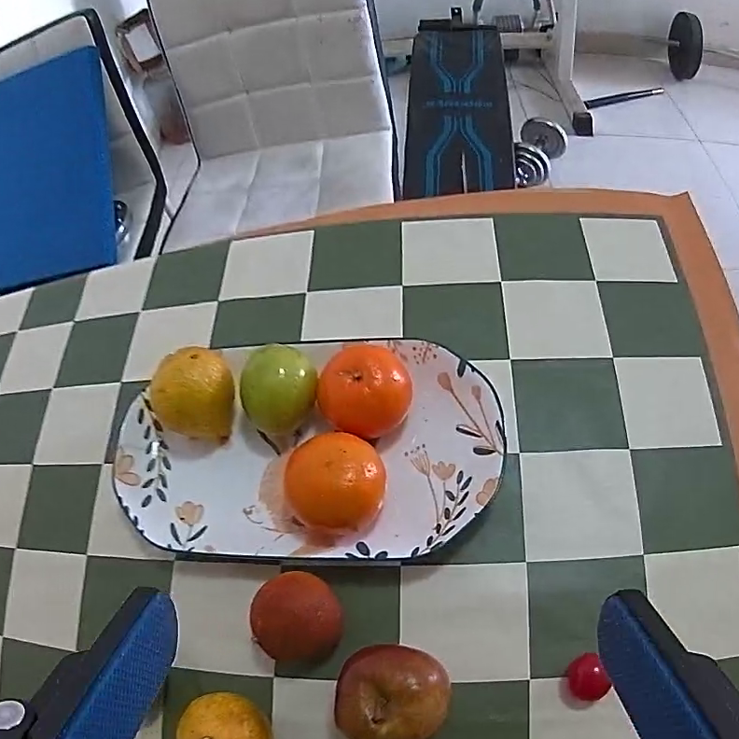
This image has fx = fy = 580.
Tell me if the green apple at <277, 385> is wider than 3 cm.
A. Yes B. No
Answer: A
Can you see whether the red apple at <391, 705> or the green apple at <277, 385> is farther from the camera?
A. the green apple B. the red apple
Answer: A
